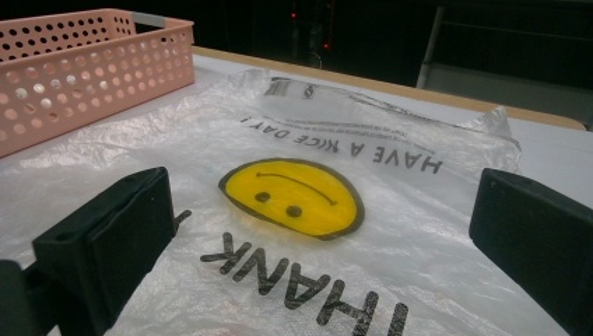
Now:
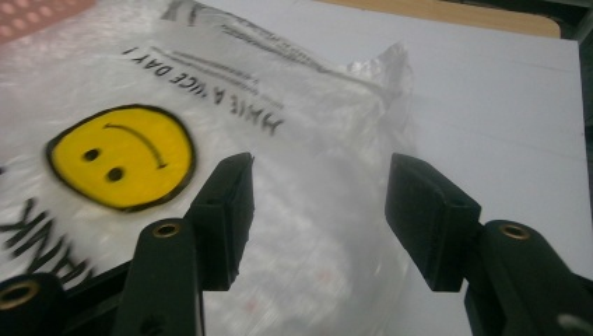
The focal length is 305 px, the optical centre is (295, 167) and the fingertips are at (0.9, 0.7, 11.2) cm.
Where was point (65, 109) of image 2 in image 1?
[207, 164]
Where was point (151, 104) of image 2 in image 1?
[289, 157]
